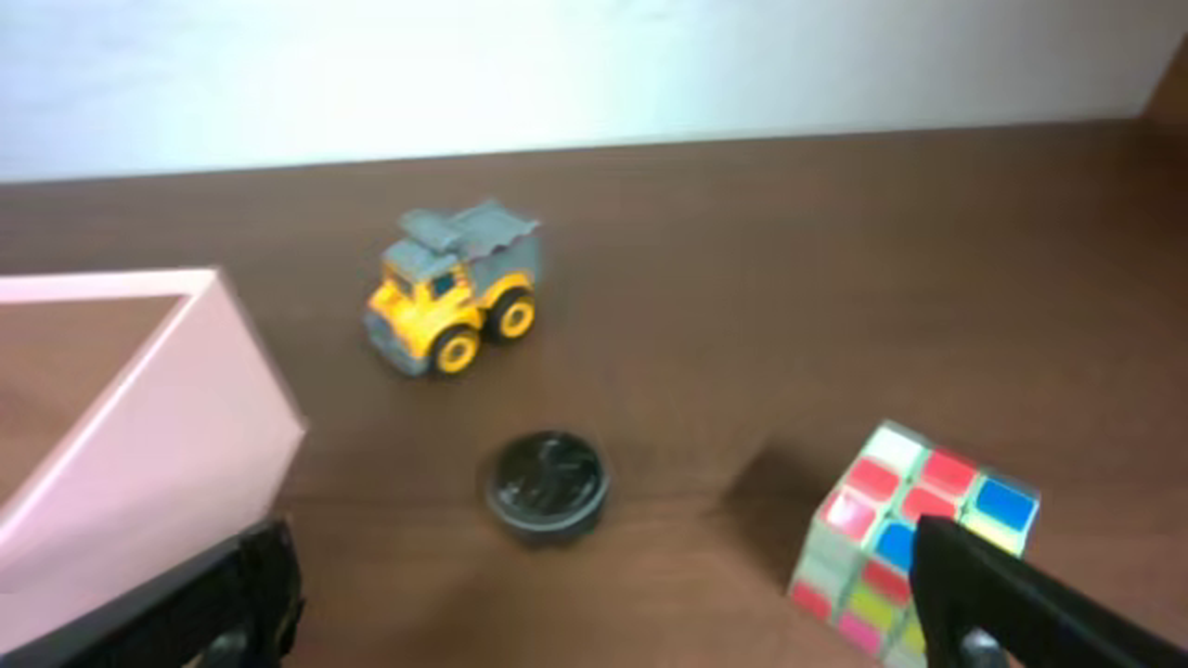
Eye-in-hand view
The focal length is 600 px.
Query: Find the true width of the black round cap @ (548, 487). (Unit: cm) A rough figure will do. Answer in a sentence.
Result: To fit around the black round cap @ (548, 487), the fingers should spread 5 centimeters.
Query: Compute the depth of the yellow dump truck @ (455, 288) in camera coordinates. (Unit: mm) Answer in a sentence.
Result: The depth of the yellow dump truck @ (455, 288) is 328 millimeters.
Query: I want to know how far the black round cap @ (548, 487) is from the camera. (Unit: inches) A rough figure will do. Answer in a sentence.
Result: In this image, the depth of the black round cap @ (548, 487) is roughly 10 inches.
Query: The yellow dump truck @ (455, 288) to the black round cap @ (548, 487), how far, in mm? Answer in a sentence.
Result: In the real scene, the yellow dump truck @ (455, 288) and the black round cap @ (548, 487) are separated by 126 millimeters, point to point.
